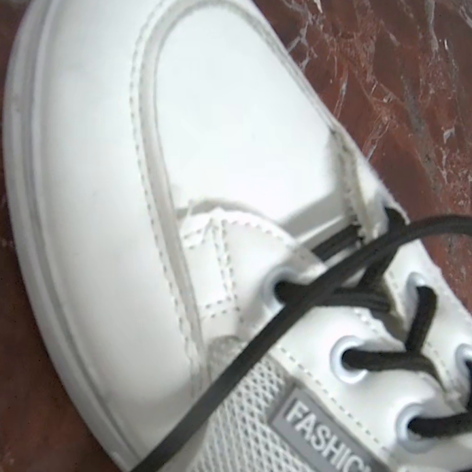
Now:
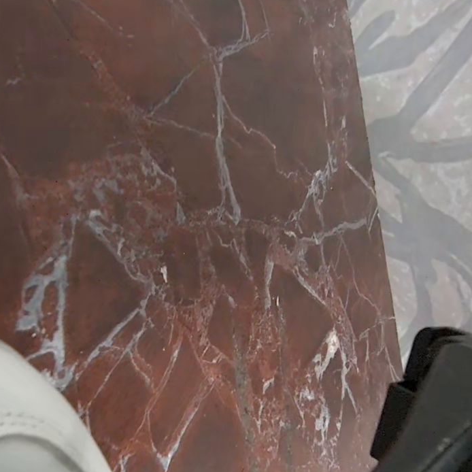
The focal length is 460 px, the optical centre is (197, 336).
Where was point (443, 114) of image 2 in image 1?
out of view
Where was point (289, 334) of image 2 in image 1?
[465, 82]
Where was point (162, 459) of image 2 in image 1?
hidden
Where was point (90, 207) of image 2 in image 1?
out of view
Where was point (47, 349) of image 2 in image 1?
hidden
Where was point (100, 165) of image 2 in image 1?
out of view
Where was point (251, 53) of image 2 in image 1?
out of view
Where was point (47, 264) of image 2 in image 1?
out of view
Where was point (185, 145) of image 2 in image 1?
out of view
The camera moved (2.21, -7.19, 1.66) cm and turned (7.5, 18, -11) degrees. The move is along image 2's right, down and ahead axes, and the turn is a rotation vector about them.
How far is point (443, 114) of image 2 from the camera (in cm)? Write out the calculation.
Match in image 1: out of view, so can't triangulate
Estimated depth ~ 47.4 cm
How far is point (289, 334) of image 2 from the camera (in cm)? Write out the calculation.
Match in image 1: (465, 82)
Lens distortion: small, but non-square pixels can throw off triangulation
Estimated depth ~ 28.8 cm
